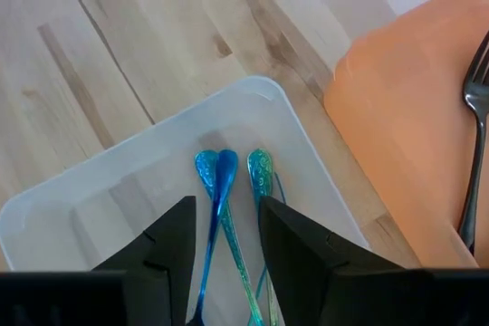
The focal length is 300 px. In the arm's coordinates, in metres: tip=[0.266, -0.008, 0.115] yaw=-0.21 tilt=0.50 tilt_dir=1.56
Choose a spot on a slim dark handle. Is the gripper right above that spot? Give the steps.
Slim dark handle: at (470, 208)
Where the gripper would land: (236, 205)
Error right in the picture: about 0.174 m
Error up in the picture: about -0.004 m
Picture right, in the arm's axes = (cos(yaw), sin(yaw)) = (cos(-0.21), sin(-0.21)) = (0.978, -0.208)
Picture up, in the arm's axes = (-sin(yaw), cos(yaw)) = (0.208, 0.978)
Move = error right * picture right + error up * picture up = 0.174 * (0.978, -0.208) + (-0.004) * (0.208, 0.978) = (0.169, -0.040) m
New position = tip + move = (0.266, -0.008) + (0.169, -0.040) = (0.435, -0.048) m
Length of the move = sqrt(0.169^2 + (-0.040)^2) = 0.174 m
Lined up (within 0.02 m)? 0.174 >= 0.02, so no
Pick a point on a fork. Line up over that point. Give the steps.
Fork: at (480, 84)
Where the gripper would land: (236, 205)
Error right in the picture: about 0.189 m
Error up in the picture: about 0.091 m
Picture right, in the arm's axes = (cos(yaw), sin(yaw)) = (cos(-0.21), sin(-0.21)) = (0.978, -0.208)
Picture up, in the arm's axes = (-sin(yaw), cos(yaw)) = (0.208, 0.978)
Move = error right * picture right + error up * picture up = 0.189 * (0.978, -0.208) + 0.091 * (0.208, 0.978) = (0.204, 0.050) m
New position = tip + move = (0.266, -0.008) + (0.204, 0.050) = (0.470, 0.042) m
Length of the move = sqrt(0.204^2 + 0.050^2) = 0.210 m
Lined up before the move (within 0.02 m)? 0.210 >= 0.02, so no
